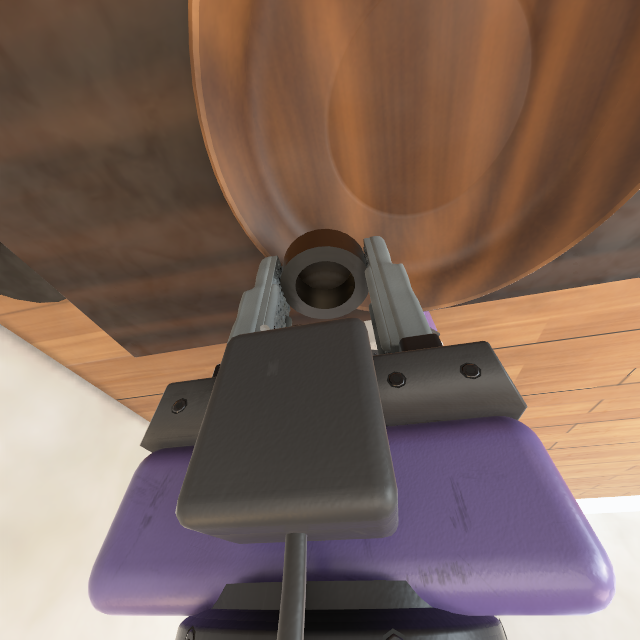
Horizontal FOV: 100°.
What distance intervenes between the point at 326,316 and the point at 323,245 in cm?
4.6

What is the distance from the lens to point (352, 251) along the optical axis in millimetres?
130

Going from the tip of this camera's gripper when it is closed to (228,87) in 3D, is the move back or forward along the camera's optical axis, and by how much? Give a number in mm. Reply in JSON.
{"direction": "back", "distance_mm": 38}

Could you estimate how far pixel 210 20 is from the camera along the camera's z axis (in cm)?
9.8

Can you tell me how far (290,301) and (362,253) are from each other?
4.7cm

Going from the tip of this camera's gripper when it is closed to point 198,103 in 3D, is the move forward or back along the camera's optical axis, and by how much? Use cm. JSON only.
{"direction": "back", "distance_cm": 4.5}

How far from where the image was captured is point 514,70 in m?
0.133

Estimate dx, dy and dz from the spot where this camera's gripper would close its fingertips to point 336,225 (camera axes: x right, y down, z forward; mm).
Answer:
(9, -34, 27)

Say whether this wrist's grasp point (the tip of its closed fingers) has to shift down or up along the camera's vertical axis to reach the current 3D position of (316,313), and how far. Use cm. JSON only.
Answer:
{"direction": "down", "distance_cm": 2.7}

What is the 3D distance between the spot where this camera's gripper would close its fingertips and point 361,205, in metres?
0.057

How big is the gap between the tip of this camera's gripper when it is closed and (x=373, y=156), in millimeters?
73

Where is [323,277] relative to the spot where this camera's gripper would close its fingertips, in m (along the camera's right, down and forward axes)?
(0.000, 0.005, 0.005)

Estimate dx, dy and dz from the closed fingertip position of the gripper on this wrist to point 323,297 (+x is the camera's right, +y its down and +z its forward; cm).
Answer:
(0.0, 1.7, 0.6)

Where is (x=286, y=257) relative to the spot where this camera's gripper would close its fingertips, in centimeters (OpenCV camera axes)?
(-2.0, -0.2, -1.5)

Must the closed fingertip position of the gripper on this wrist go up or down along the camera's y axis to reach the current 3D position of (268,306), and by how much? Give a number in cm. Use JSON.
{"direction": "down", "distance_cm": 2.4}

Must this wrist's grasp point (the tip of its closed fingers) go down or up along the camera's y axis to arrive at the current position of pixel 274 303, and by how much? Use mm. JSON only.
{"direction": "down", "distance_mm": 23}

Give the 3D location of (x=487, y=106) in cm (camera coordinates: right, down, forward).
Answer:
(9.0, -11.4, 14.3)

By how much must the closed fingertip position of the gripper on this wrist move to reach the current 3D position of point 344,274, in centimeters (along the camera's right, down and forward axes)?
(1.2, 0.3, 0.4)

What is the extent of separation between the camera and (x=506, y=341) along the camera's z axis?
3.055ft

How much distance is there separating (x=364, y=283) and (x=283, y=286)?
43mm
